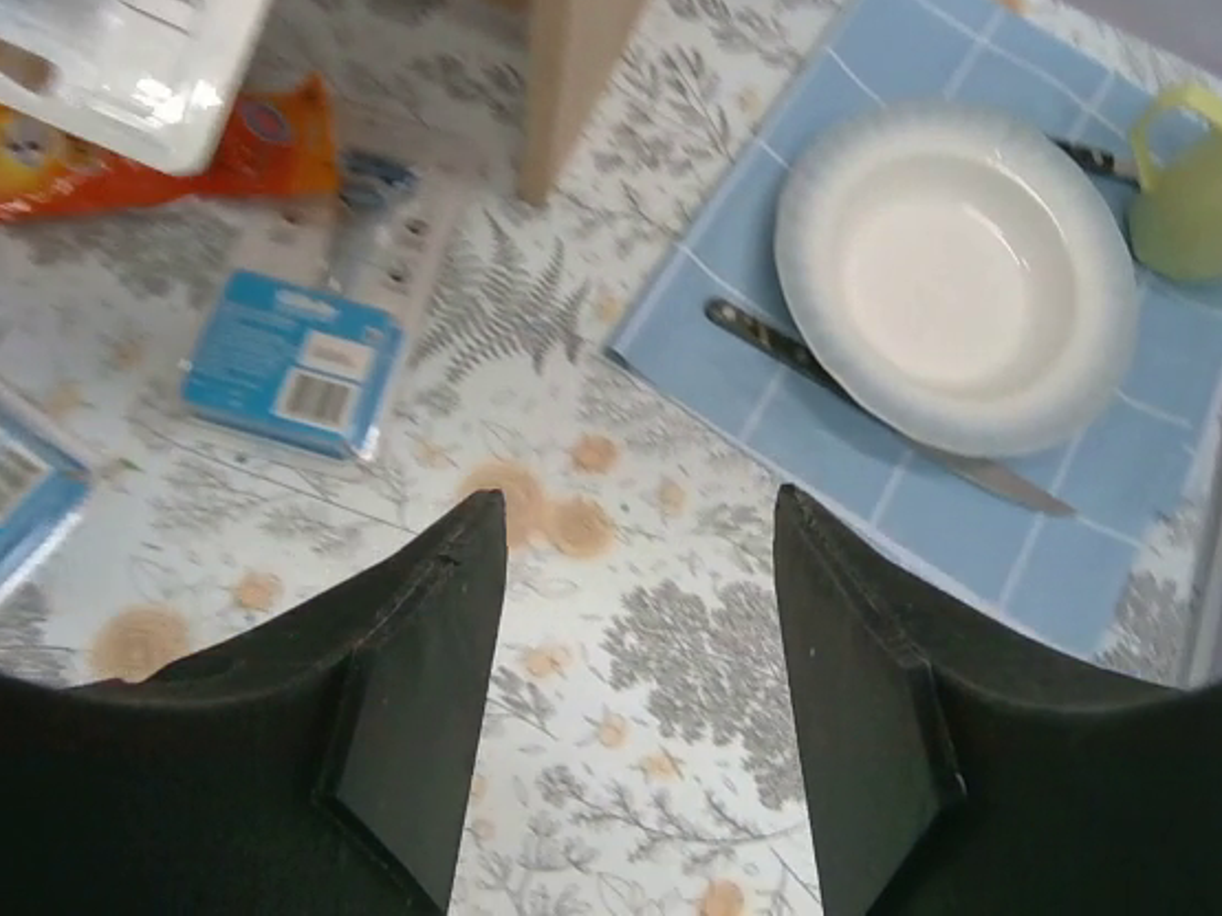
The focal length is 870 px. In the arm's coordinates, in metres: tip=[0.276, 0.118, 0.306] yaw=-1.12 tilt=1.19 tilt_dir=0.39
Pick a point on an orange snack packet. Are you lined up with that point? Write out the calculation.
Orange snack packet: pixel (14, 168)
Spot straight below the gripper: (554, 618)
Gap right in the image ≈ -0.261 m
Gap up in the image ≈ 0.197 m
Image right, in the arm's axes = (cos(yaw), sin(yaw)) = (cos(-1.12), sin(-1.12)) = (0.436, -0.900)
Image up, in the arm's axes = (-sin(yaw), cos(yaw)) = (0.900, 0.436)
Move = gap right · image right + gap up · image up = -0.261 · (0.436, -0.900) + 0.197 · (0.900, 0.436) = (0.064, 0.321) m
Goal = tip + move = (0.276, 0.118) + (0.064, 0.321) = (0.340, 0.439) m
Length of the move = √(0.064² + 0.321²) = 0.327 m
Lined up (within 0.02 m)? 0.327 ≥ 0.02, so no
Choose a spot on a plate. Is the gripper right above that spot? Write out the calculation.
Plate: pixel (958, 278)
Spot straight below the gripper: (554, 618)
Gap right in the image ≈ 0.224 m
Gap up in the image ≈ 0.192 m
Image right, in the arm's axes = (cos(yaw), sin(yaw)) = (cos(-1.12), sin(-1.12)) = (0.436, -0.900)
Image up, in the arm's axes = (-sin(yaw), cos(yaw)) = (0.900, 0.436)
Move = gap right · image right + gap up · image up = 0.224 · (0.436, -0.900) + 0.192 · (0.900, 0.436) = (0.270, -0.118) m
Goal = tip + move = (0.276, 0.118) + (0.270, -0.118) = (0.546, 0.000) m
Length of the move = √(0.270² + (-0.118)²) = 0.295 m
Lined up (within 0.02 m)? 0.295 ≥ 0.02, so no
